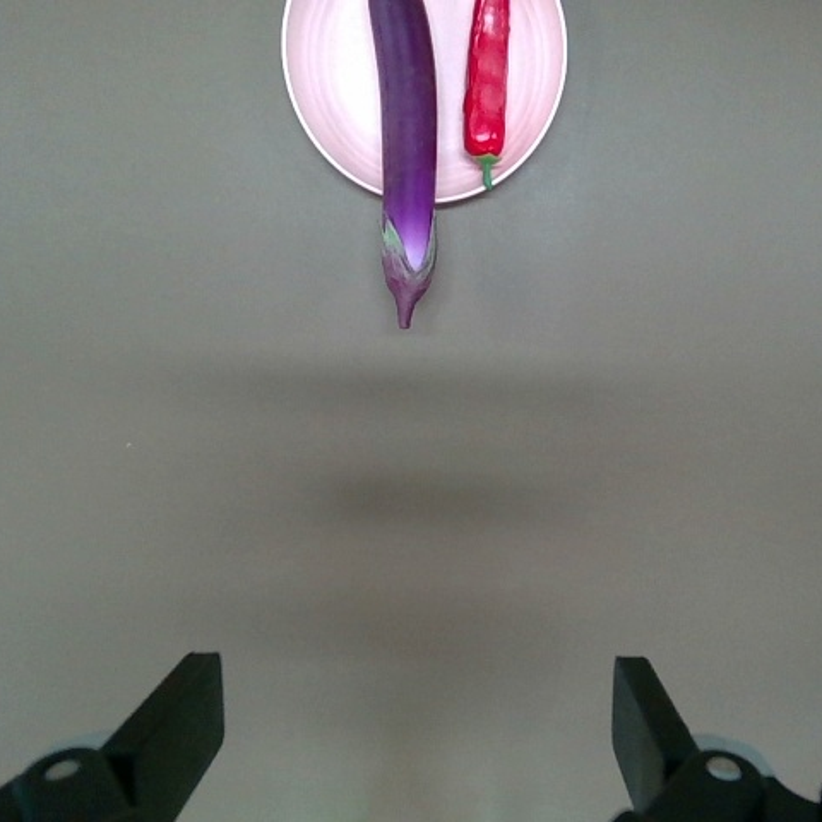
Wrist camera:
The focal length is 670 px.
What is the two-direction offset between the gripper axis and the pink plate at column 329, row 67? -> Left 86 millimeters, up 286 millimeters.
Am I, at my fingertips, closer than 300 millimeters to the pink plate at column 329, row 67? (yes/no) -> No.
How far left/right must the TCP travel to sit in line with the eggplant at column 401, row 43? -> Left 31 millimeters.
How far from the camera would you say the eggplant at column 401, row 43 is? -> ~438 millimeters.
